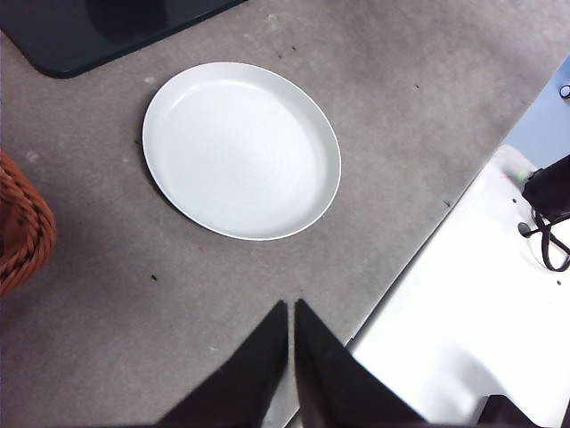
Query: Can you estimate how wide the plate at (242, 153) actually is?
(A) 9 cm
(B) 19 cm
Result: B
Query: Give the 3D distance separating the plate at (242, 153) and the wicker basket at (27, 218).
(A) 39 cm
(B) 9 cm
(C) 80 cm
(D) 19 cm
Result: D
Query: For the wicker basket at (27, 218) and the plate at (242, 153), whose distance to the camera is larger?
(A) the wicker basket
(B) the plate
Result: B
